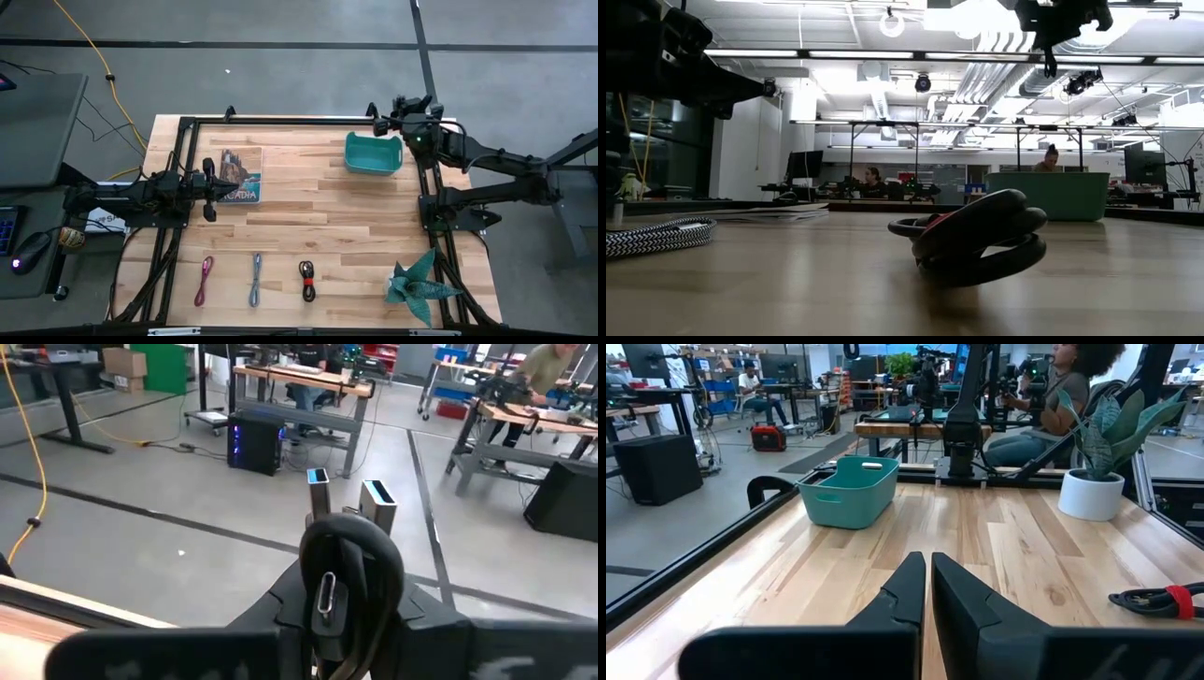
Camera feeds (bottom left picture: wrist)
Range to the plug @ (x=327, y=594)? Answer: Around 7 centimetres.
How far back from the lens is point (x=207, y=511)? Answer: I'd estimate 218 centimetres.
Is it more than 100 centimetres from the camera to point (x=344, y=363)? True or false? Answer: True
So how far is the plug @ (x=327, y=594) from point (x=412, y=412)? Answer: I get 555 centimetres.
